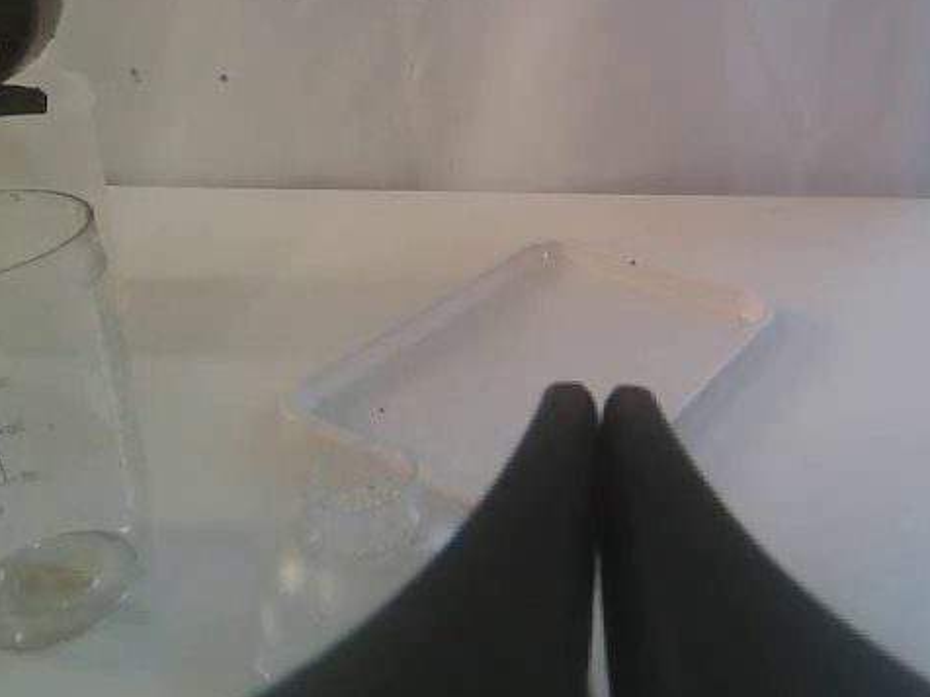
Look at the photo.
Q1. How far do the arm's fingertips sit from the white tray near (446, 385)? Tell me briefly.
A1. Roughly 15.7 inches.

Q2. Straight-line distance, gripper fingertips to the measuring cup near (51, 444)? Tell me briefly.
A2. 11.4 inches.

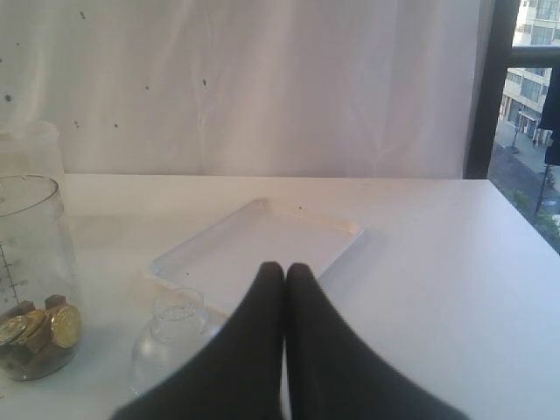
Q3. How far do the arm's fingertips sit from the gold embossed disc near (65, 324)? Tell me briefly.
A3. Roughly 12.1 inches.

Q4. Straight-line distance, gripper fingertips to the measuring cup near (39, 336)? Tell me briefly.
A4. 12.1 inches.

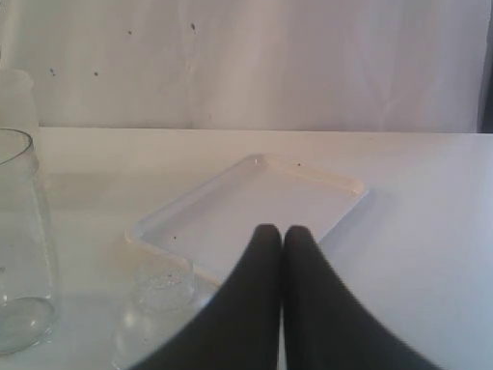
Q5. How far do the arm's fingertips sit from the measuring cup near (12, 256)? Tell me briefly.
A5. Roughly 11.4 inches.

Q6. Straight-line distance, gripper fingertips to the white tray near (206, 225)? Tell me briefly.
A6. 15.7 inches.

